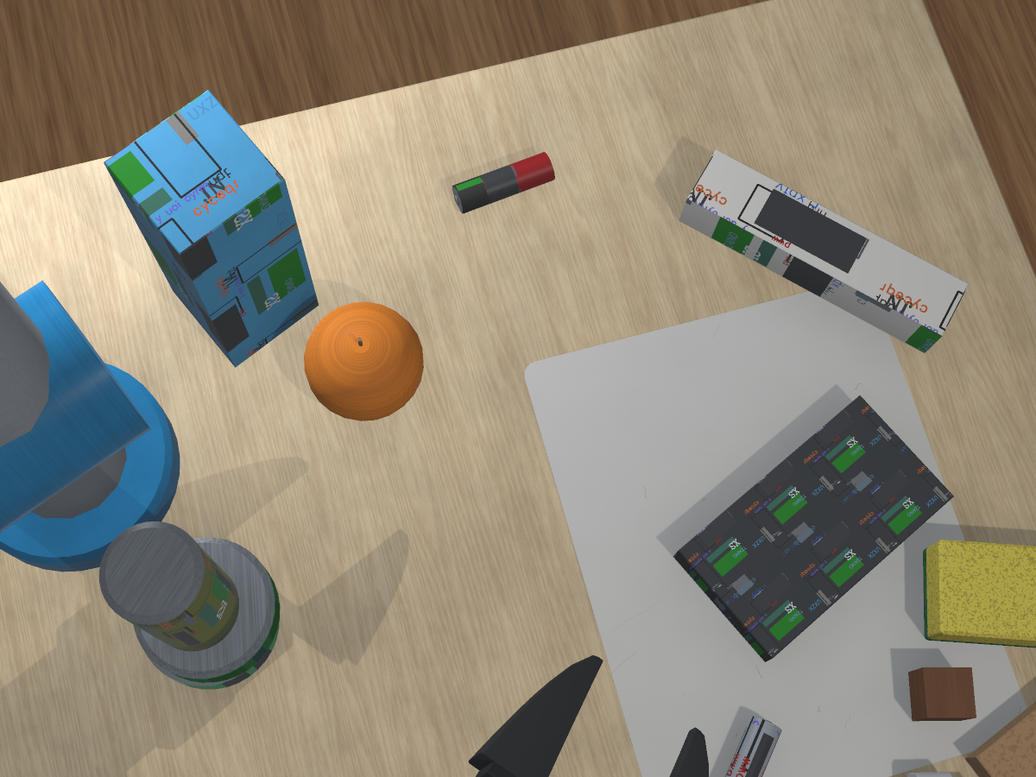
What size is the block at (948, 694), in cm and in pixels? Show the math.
Real size ≈ 3.9 cm
Endpoints: (910, 694), (974, 694)
Size in the image = 974 − 910 = 64 px
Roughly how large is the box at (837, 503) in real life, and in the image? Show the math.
Real size ≈ 16.7 cm
Endpoints: (719, 609), (905, 444)
Size in the image = √((905 − 719)² + (609 − 444)²) = 249 px
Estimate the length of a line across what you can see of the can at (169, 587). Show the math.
Real size ≈ 5.0 cm
Endpoints: (134, 623), (205, 552)
Size in the image = √((205 − 134)² + (623 − 552)²) = 100 px
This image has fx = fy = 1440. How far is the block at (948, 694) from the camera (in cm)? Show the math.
Depth = focal length × real size / size in the image = 1440 × 3.9 / 64 = 87.8 cm
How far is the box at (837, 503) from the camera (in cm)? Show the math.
Depth = focal length × real size / size in the image = 1440 × 16.7 / 249 = 96.6 cm
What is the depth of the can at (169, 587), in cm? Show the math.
Depth = focal length × real size / size in the image = 1440 × 5.0 / 100 = 72.0 cm
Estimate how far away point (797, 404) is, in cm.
98.6
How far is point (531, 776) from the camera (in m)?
0.612
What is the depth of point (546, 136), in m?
1.036
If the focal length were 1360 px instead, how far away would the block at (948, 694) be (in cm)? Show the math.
Depth = focal length × real size / size in the image = 1360 × 3.9 / 64 = 82.9 cm
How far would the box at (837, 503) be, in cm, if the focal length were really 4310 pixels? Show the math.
Depth = focal length × real size / size in the image = 4310 × 16.7 / 249 = 289.1 cm
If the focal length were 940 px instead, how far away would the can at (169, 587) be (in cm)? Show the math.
Depth = focal length × real size / size in the image = 940 × 5.0 / 100 = 47.0 cm
